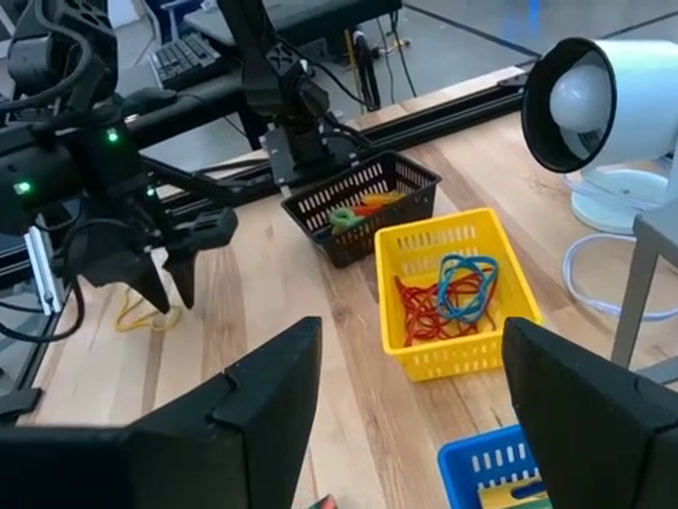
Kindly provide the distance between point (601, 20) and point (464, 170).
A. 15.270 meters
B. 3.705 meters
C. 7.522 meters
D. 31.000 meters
B
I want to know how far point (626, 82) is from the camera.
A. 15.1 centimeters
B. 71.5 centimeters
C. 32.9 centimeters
C
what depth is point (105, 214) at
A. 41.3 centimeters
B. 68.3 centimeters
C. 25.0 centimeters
A
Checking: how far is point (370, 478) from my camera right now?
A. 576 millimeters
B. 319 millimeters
B
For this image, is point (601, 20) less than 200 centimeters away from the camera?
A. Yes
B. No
B
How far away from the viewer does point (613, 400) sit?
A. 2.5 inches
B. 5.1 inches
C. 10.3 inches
A
